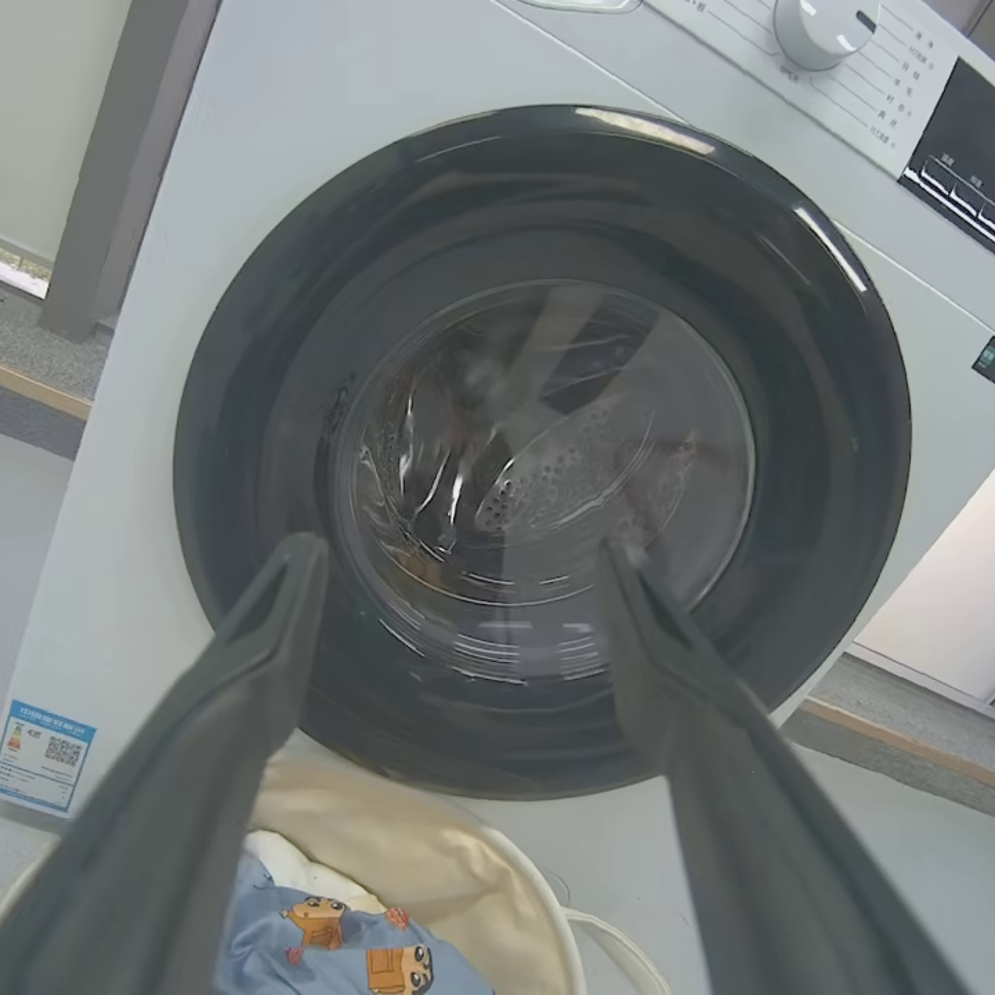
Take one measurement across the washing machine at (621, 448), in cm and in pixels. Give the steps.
True size ≈ 58.7 cm
Edge pixels: (128, 298), (930, 542)
Apparent size = √((930 - 128)² + (542 - 298)²) = 838 px
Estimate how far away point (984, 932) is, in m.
1.145
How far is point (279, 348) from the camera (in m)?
0.412
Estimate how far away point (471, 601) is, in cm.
55.9
